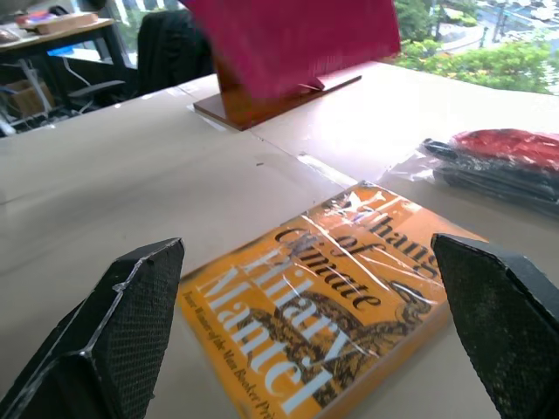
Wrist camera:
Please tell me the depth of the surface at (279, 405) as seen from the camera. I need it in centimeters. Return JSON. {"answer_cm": 18.8}
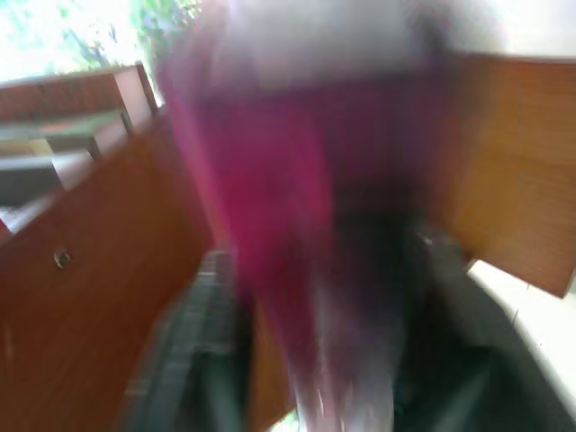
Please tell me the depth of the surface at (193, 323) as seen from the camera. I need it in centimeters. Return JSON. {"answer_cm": 6.2}
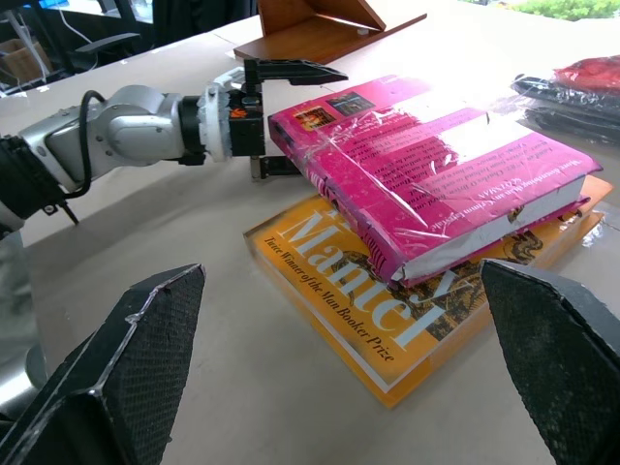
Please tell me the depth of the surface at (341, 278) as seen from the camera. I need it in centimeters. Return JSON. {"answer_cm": 23.3}
